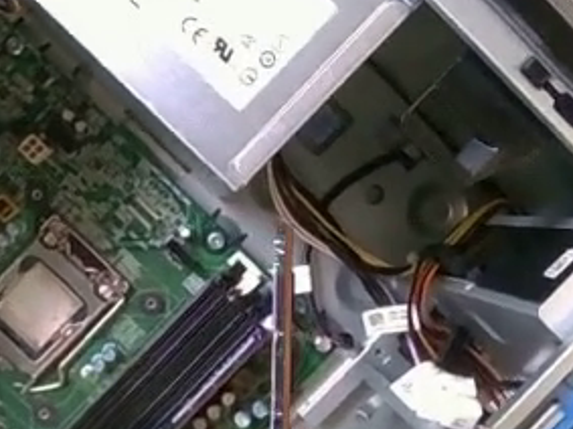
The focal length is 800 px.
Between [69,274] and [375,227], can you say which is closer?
[69,274]

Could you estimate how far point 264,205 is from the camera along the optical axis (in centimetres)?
39.6

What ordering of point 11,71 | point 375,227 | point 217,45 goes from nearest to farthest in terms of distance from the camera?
point 217,45
point 11,71
point 375,227

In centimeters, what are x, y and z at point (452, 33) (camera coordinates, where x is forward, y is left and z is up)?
(24.8, -4.9, 5.4)

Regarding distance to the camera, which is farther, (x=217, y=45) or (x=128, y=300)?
(x=128, y=300)

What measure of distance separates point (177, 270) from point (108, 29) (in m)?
0.166

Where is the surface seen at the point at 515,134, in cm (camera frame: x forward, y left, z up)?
(25.3, -6.9, 2.4)

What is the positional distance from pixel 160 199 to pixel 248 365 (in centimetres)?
9.0

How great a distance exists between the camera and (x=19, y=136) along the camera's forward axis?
37.2 centimetres

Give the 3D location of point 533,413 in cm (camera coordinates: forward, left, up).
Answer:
(25.1, -7.6, -6.2)

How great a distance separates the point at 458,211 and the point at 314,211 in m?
0.076

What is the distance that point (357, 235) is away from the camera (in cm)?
40.1

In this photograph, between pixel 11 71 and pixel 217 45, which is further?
pixel 11 71

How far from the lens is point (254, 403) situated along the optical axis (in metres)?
0.378

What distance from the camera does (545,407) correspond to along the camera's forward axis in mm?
251

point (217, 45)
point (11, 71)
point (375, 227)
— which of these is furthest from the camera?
point (375, 227)

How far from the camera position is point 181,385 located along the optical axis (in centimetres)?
37.3

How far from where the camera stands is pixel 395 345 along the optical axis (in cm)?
39.9

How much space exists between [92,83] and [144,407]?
15.7cm

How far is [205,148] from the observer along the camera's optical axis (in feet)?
0.790

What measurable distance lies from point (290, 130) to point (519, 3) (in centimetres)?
7.4

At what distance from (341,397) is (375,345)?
31 mm

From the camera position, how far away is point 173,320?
37.5cm
